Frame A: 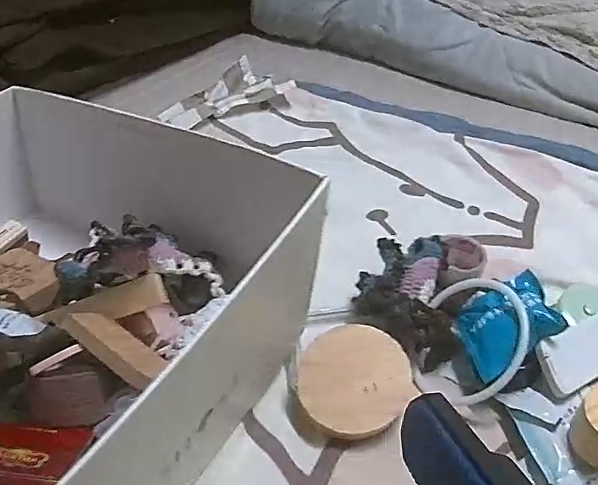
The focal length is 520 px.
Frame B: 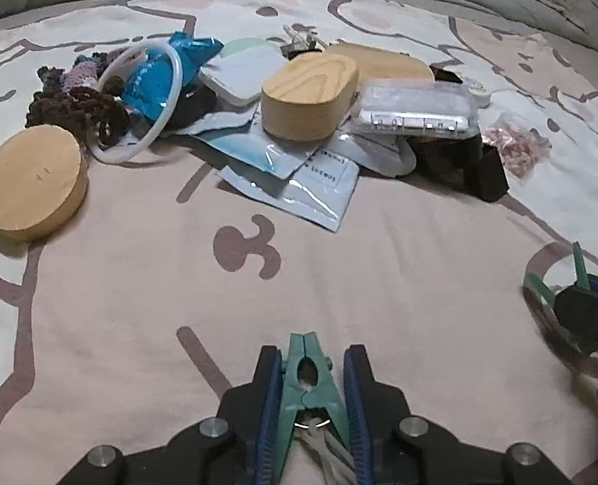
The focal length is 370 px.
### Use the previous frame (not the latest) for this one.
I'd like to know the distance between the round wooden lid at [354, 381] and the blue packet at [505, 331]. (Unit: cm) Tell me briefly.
~9.8 centimetres

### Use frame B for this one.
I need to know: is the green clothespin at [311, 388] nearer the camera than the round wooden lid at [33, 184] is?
Yes

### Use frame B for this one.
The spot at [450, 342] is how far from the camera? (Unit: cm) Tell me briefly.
That's 13.8 centimetres.

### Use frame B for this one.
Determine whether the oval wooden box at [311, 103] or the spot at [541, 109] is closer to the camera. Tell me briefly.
That's the oval wooden box at [311, 103].

